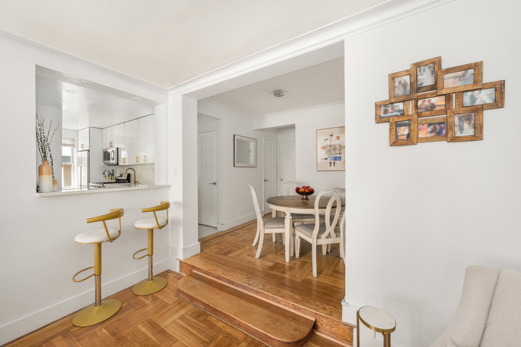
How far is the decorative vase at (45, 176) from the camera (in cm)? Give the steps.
Edges: (44, 160), (46, 192)
True size ≈ 31.1 cm
Size in pixels = sqrt((46 - 44)^2 + (192 - 160)^2) = 32 px
Focal length ≈ 200 px
Depth = focal length * true size / size in pixels = 200 * 31.1 / 32 = 194.4 cm
